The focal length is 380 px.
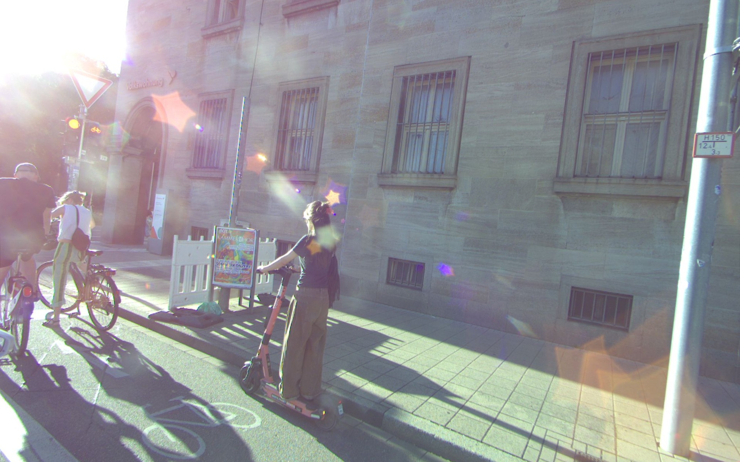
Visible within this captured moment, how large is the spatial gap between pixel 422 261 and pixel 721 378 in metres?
4.56

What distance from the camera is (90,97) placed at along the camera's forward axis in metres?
8.33

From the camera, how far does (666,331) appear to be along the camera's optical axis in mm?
5399

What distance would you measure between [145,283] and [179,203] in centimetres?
468

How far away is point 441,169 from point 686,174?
3674 millimetres

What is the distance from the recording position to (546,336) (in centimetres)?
619

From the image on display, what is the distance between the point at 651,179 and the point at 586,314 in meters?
2.18

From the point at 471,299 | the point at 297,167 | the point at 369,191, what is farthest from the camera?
the point at 297,167

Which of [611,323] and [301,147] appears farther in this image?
[301,147]

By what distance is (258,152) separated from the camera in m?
9.95

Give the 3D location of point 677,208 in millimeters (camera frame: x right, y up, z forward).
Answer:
(4365, 448, 5427)

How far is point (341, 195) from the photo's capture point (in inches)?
334

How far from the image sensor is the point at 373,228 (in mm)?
8011

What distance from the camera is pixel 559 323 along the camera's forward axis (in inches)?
240

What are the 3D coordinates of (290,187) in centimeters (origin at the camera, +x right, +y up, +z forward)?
(-197, 127, 927)

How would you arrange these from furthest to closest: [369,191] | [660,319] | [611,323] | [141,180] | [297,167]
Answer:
[141,180], [297,167], [369,191], [611,323], [660,319]

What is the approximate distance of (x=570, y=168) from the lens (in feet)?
20.0

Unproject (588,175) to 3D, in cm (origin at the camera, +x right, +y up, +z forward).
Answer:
(346, 102, 608)

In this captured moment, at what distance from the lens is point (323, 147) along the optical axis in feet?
28.9

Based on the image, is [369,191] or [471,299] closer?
[471,299]

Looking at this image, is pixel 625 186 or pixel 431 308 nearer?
pixel 625 186

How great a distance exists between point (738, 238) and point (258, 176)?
367 inches

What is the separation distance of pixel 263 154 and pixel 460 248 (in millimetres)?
5745
